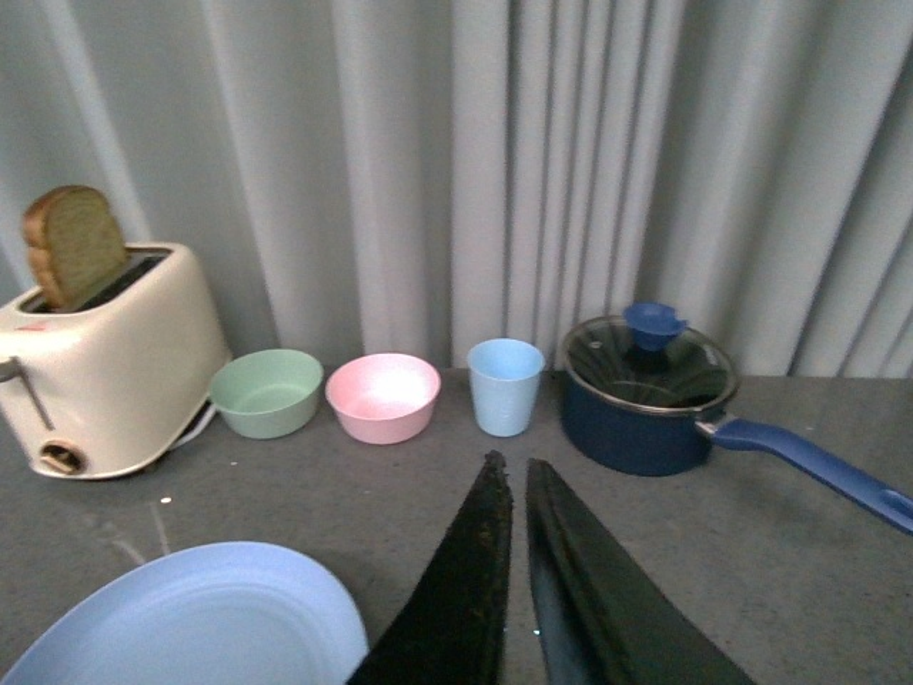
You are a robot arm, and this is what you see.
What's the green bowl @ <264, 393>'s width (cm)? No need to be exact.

about 11 cm

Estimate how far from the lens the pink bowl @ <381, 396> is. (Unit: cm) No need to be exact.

about 63 cm

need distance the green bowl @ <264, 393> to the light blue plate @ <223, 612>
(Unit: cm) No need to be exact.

about 28 cm

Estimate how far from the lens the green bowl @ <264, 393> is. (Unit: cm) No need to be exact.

about 64 cm

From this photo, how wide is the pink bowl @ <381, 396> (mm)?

about 112 mm

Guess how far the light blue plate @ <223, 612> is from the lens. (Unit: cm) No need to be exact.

about 40 cm

